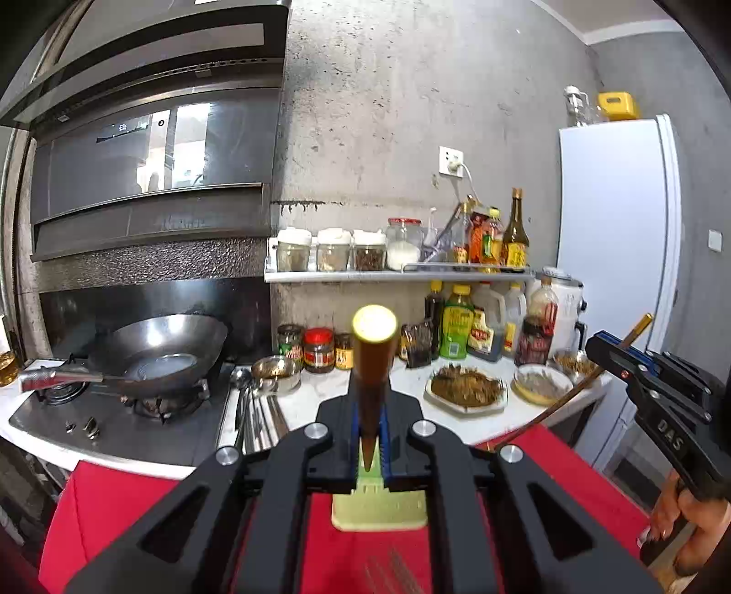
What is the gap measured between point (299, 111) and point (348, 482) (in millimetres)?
808

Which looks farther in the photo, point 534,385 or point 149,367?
point 534,385

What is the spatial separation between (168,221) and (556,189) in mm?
1361

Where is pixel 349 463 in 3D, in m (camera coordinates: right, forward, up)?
(-0.004, 0.068, -0.042)

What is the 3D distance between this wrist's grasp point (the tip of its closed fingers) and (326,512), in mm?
345

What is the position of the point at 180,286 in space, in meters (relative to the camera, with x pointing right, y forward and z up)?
(-0.508, 0.654, 0.058)

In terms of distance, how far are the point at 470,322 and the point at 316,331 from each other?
1.553ft

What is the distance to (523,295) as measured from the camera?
32.95 inches

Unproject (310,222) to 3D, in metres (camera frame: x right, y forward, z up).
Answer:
(-0.142, 0.711, 0.226)

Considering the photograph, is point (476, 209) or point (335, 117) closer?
point (335, 117)

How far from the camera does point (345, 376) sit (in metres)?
0.756

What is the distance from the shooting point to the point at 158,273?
0.624 meters

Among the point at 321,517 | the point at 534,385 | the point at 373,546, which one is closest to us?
the point at 373,546

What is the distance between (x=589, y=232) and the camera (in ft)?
2.588

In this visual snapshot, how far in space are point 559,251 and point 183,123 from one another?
136.4 cm

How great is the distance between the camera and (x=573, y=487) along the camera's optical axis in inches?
12.85

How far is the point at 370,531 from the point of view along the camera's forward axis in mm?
307

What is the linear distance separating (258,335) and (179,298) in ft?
0.839

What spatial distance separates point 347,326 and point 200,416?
47.9cm

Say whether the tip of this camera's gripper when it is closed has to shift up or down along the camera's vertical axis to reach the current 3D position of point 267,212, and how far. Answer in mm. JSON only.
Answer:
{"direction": "up", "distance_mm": 269}

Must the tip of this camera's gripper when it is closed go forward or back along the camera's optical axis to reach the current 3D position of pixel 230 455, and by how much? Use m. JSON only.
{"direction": "back", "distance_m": 0.070}

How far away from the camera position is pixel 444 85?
67.2 centimetres

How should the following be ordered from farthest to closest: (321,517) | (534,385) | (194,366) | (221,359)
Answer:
(221,359), (534,385), (194,366), (321,517)

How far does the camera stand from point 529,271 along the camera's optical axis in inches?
31.27

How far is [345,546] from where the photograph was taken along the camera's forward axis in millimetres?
281

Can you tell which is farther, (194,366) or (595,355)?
(194,366)

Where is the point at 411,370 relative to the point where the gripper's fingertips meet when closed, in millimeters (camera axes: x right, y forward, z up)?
(138, 670, -149)
